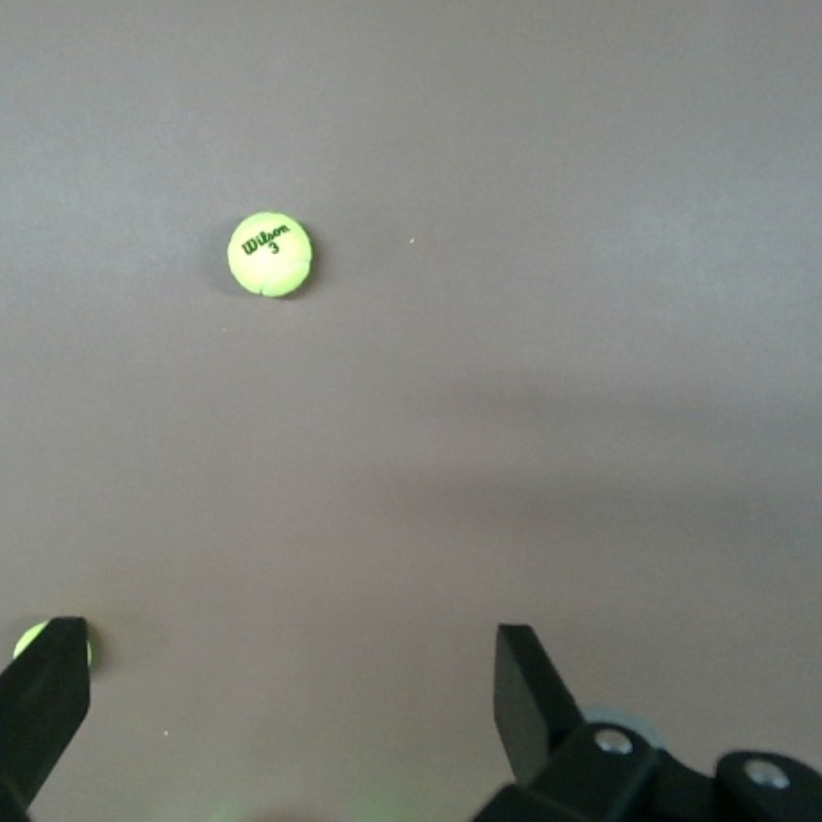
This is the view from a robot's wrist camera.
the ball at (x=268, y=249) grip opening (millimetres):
68
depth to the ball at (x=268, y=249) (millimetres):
551
